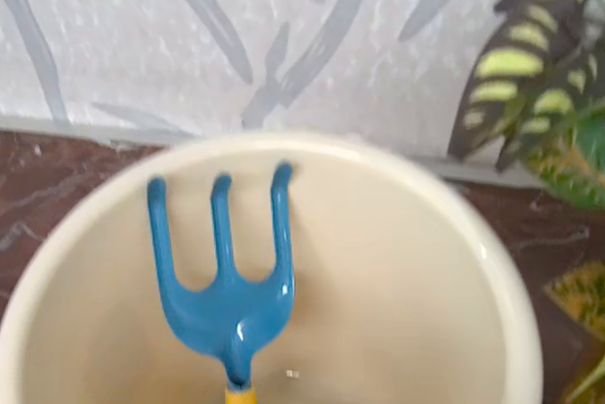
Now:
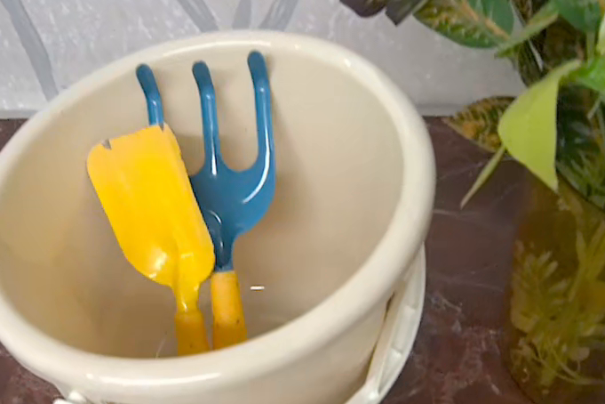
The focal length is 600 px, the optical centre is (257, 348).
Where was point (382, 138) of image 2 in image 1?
[469, 292]
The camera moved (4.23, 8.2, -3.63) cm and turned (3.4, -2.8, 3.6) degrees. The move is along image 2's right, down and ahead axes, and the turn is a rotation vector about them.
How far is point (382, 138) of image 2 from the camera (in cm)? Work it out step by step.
Same point in image 1: (469, 292)
Lens distortion: small, but non-square pixels can throw off triangulation
Depth ≈ 29.2 cm
